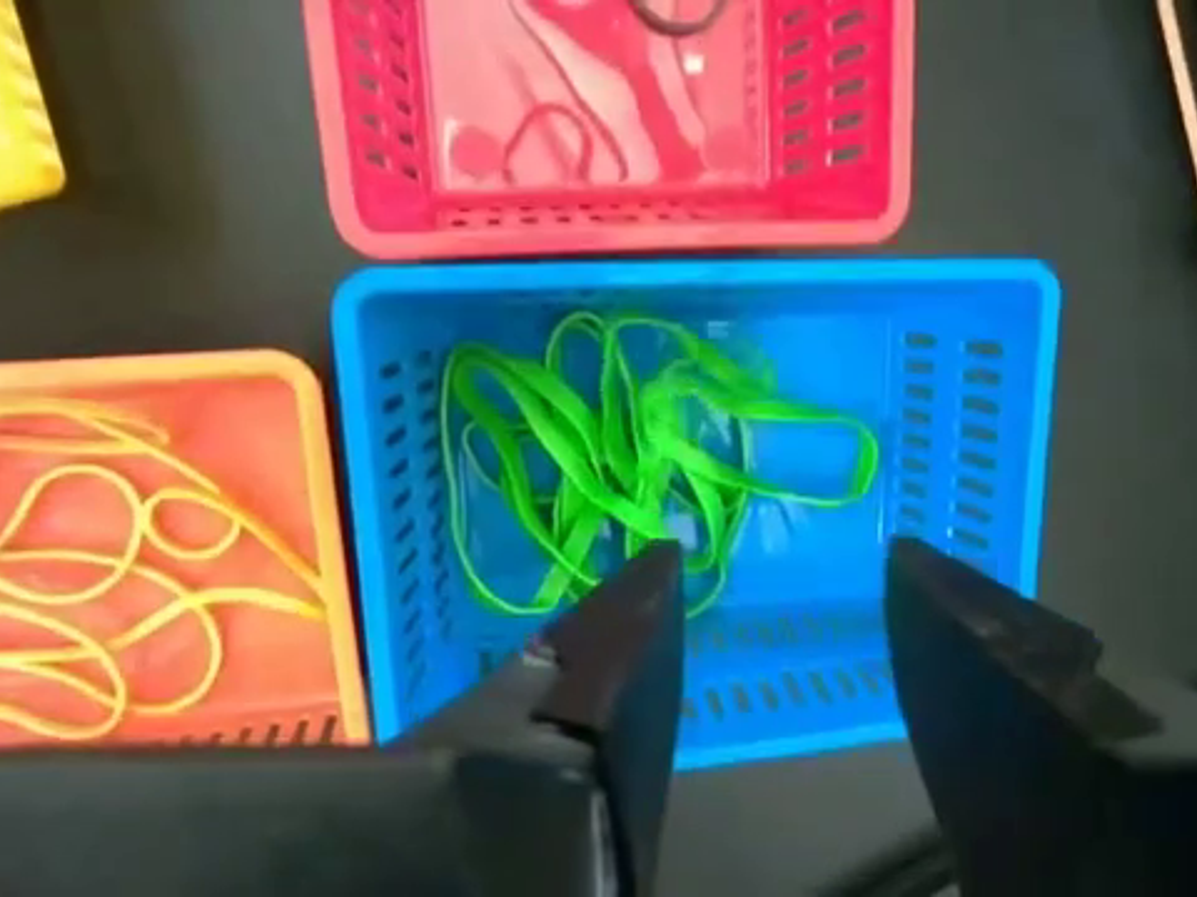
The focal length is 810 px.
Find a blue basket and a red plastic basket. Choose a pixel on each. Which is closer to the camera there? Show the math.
Blue basket: at (906, 345), depth ≈ 22.8 cm
Red plastic basket: at (539, 128), depth ≈ 20.1 cm
Comparison: 20.1 < 22.8
Closer: red plastic basket
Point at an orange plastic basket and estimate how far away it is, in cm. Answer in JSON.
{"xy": [235, 399], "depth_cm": 19.8}
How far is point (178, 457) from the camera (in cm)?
19.7
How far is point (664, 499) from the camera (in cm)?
21.9
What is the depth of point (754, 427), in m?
0.23
